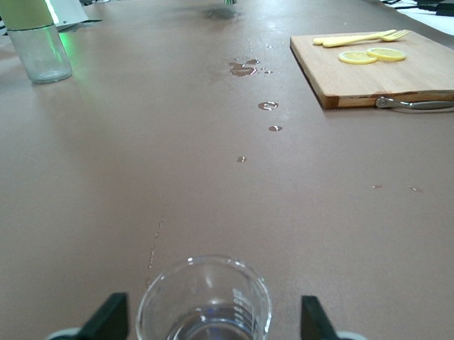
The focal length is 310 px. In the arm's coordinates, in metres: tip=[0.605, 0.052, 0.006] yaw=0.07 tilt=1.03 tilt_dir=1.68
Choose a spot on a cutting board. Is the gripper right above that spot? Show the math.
Cutting board: pixel (434, 72)
Where the gripper would land: (220, 317)
Error right in the image ≈ 0.280 m
Error up in the image ≈ 0.327 m
Image right, in the arm's axes = (cos(yaw), sin(yaw)) = (cos(0.07), sin(0.07)) = (0.998, 0.070)
Image up, in the arm's axes = (-sin(yaw), cos(yaw)) = (-0.070, 0.998)
Move = error right × image right + error up × image up = 0.280 × (0.998, 0.070) + 0.327 × (-0.070, 0.998) = (0.257, 0.346) m
New position = tip + move = (0.605, 0.052) + (0.257, 0.346) = (0.862, 0.398) m
Length of the move = √(0.257² + 0.346²) = 0.431 m
Lined up (within 0.02 m)? 0.431 ≥ 0.02, so no
